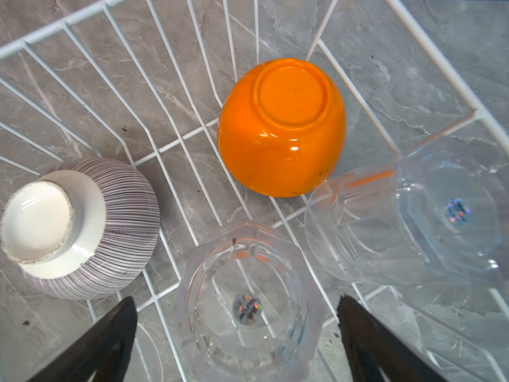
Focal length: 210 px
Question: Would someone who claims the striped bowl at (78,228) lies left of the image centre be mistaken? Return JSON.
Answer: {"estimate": "no"}

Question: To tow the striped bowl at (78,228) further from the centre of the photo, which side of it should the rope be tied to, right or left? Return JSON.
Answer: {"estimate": "left"}

